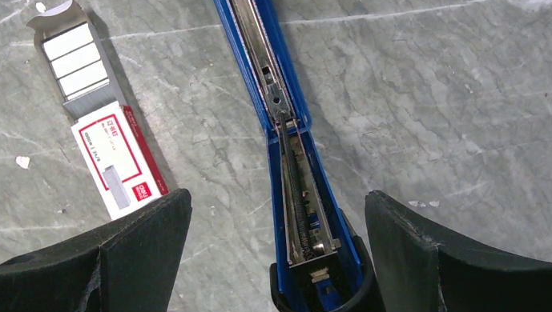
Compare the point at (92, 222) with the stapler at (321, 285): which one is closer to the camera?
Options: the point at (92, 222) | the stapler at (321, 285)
the stapler at (321, 285)
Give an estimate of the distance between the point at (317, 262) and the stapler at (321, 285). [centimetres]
0.7 cm
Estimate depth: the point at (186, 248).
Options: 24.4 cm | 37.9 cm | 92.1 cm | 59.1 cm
24.4 cm
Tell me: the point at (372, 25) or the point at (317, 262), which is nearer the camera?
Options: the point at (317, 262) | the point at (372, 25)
the point at (317, 262)
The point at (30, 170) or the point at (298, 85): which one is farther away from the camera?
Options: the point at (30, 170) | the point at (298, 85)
the point at (30, 170)
